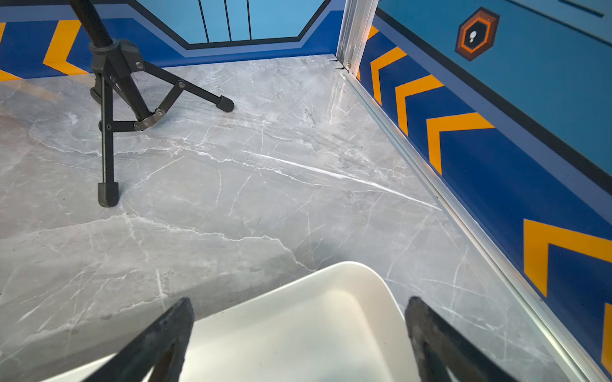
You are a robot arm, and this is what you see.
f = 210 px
Input: Give me the range from the camera to the spot at pixel (270, 201). (in centimeters) Leave out the unit.
Output: 22.1
Input: Which has the larger depth value, the spot at pixel (234, 175) or the spot at pixel (312, 137)?
Output: spot at pixel (312, 137)
Input: Report the depth value at the spot at pixel (127, 184). (in centimeters) Leave out the unit.
Output: 21.8
Input: Looking at this photo, what's the depth of the spot at pixel (245, 181)? (in centimeters) Leave out the unit.
Output: 23.3
Input: which one closer to camera, the spot at pixel (550, 187) or the spot at pixel (87, 116)?
Output: spot at pixel (550, 187)
